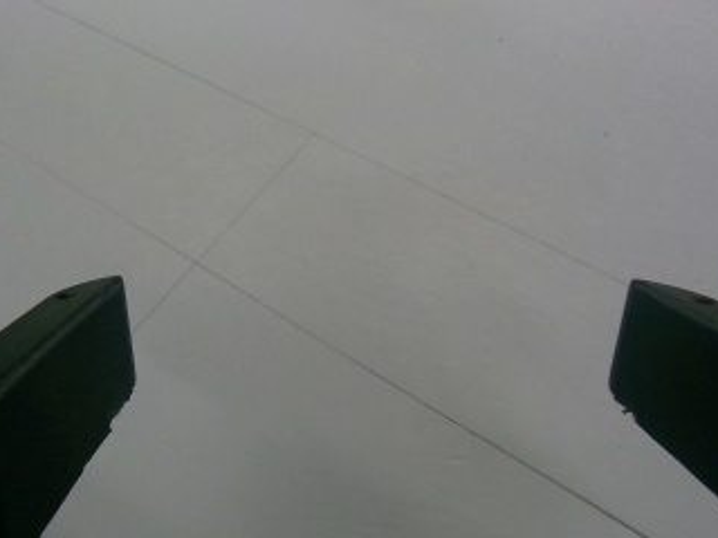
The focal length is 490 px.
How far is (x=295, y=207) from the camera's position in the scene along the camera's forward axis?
0.226 m

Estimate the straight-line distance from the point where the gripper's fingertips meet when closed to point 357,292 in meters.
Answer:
0.094

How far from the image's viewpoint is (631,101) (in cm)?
27.7

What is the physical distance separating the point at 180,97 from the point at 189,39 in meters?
0.051

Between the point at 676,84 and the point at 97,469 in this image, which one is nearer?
the point at 97,469

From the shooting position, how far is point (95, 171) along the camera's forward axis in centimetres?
22.9

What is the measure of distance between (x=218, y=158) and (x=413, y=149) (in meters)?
0.098

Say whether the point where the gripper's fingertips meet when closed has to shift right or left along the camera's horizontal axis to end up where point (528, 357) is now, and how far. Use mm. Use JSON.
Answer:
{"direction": "right", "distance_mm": 66}

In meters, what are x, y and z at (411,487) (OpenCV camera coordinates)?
(0.018, 0.076, 0.171)

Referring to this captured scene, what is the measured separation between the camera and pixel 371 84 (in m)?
0.272

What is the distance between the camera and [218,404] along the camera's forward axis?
0.588 ft

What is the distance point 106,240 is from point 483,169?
0.595 ft

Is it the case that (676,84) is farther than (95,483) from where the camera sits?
Yes

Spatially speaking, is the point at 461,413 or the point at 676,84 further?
the point at 676,84

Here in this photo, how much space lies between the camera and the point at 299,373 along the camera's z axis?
0.615ft

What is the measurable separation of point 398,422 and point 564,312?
85mm

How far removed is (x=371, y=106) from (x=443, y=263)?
0.101 m

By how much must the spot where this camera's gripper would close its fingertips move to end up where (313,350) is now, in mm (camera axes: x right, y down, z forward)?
(-19, 26, 79)

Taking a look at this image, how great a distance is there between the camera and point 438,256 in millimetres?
218

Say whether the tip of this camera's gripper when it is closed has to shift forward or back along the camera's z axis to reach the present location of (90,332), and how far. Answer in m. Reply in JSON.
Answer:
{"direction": "back", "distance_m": 0.041}

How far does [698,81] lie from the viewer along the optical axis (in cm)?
28.9

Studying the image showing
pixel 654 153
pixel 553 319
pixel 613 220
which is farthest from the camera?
pixel 654 153

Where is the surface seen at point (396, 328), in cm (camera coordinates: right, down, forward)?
(1.5, 2.4, 20.0)

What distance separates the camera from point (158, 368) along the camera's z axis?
7.24 inches

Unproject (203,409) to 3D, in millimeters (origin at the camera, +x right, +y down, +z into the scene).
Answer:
(-58, 52, 178)

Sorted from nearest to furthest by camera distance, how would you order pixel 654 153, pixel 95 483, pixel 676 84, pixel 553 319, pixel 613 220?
pixel 95 483, pixel 553 319, pixel 613 220, pixel 654 153, pixel 676 84

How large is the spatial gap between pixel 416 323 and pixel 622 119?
16.9 centimetres
